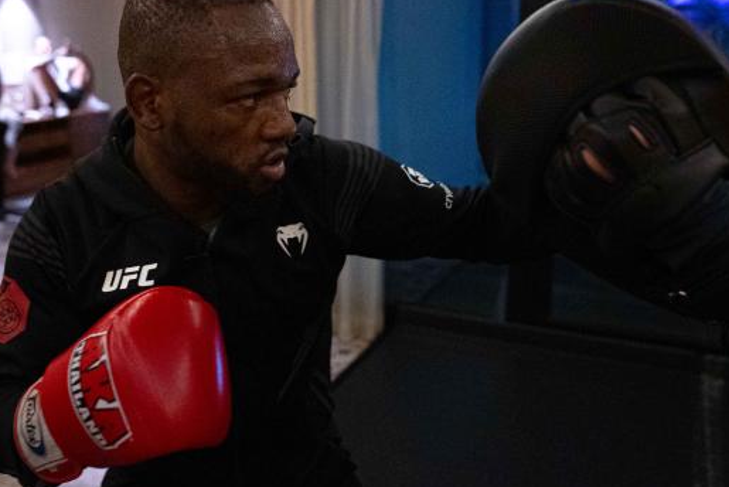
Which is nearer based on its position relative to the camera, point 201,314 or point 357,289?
point 201,314

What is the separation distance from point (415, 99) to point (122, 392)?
292 centimetres

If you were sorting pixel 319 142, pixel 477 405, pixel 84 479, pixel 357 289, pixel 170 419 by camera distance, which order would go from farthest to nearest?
pixel 357 289 → pixel 477 405 → pixel 84 479 → pixel 319 142 → pixel 170 419

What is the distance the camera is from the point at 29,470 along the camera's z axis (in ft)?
2.88

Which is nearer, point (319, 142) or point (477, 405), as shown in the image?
point (319, 142)

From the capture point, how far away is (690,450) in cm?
238

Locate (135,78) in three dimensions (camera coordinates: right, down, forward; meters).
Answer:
(-0.33, -0.24, 0.98)

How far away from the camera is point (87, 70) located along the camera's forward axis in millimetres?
7129

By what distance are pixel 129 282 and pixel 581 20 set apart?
0.69 m

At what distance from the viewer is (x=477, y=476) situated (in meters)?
2.26

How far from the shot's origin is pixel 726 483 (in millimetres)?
2207

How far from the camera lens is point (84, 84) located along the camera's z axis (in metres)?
6.98

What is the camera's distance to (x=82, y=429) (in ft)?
2.71

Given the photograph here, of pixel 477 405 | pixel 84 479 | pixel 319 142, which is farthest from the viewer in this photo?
pixel 477 405

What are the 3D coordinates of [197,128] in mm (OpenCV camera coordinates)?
(-236, -163, 960)

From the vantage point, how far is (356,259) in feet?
10.8

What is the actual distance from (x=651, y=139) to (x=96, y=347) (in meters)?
0.67

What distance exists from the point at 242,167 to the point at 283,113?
3.8 inches

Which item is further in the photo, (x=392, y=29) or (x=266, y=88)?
(x=392, y=29)

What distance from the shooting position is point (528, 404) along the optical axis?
2704 mm

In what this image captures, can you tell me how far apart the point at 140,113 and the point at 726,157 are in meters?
0.76

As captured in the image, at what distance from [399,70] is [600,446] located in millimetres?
1956

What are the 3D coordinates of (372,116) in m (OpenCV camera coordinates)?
(0.04, -0.56, 3.04)
